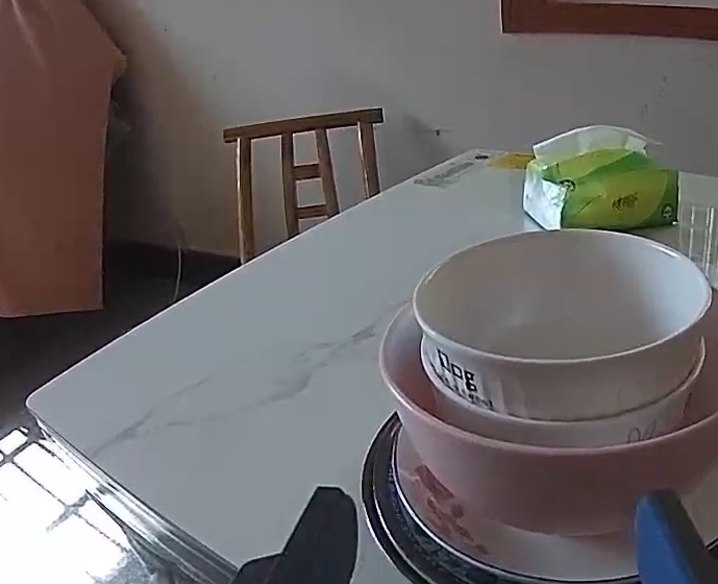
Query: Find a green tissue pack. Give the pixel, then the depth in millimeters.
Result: (597,188), 546 millimeters
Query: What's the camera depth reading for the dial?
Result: I can't answer that: there isn't a dial in the photo.
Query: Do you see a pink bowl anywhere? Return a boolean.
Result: true
